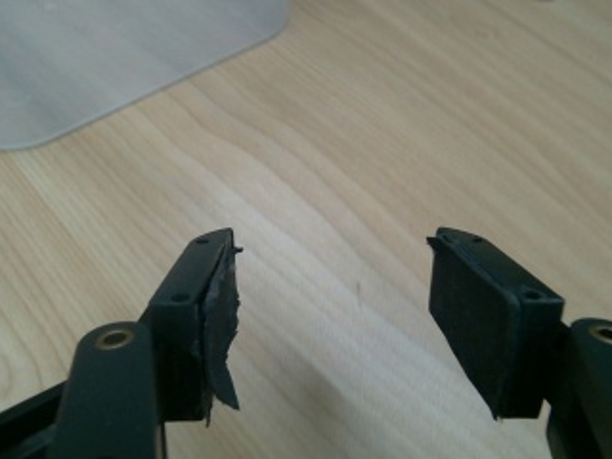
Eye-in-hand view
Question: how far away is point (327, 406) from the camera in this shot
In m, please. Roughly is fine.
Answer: 0.14m.

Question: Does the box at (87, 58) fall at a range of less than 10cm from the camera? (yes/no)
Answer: No.

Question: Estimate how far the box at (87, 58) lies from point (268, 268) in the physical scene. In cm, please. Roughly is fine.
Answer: 13cm.

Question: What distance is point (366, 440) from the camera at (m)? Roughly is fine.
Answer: 0.13m.

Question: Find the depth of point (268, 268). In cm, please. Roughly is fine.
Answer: 16cm.

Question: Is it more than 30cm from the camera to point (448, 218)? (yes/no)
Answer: No.

